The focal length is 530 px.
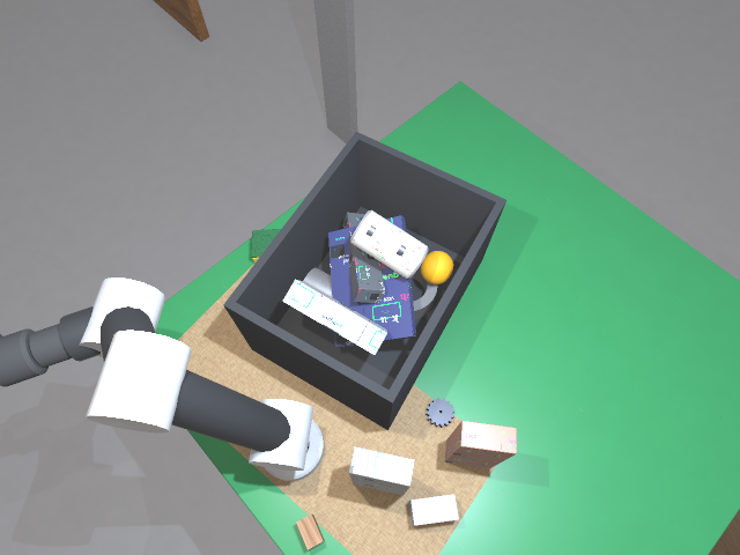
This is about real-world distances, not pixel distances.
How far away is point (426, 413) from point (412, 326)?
0.565ft

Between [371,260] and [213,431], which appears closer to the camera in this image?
[213,431]

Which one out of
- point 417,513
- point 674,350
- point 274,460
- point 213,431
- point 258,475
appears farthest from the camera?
point 674,350

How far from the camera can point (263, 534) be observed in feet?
5.438

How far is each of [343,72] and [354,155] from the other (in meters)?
1.133

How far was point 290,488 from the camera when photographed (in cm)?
90.1

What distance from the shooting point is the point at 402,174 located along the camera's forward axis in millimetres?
970

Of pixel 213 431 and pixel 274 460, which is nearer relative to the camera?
pixel 213 431

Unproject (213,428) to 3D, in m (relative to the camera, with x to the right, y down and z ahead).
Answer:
(-0.194, 0.187, 0.652)

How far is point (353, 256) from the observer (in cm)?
94.8

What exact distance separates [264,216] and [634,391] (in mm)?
1589

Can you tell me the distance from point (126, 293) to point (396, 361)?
0.497 m

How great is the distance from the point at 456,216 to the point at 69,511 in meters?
1.582

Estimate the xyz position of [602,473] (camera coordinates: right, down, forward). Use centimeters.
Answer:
(40.4, 34.0, 91.1)

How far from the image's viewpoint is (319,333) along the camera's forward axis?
1.021m

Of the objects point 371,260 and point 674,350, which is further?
point 674,350

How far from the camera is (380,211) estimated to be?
112.1cm

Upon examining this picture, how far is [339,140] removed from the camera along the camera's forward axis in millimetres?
2354

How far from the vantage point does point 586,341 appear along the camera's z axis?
1.017 m

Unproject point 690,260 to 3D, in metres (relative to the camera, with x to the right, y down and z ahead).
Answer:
(0.668, -0.035, 1.094)

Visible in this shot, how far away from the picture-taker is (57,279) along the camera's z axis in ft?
6.733

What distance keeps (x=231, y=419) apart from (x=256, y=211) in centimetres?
161.8

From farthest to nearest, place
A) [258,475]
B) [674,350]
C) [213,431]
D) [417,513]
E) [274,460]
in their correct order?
1. [674,350]
2. [258,475]
3. [417,513]
4. [274,460]
5. [213,431]
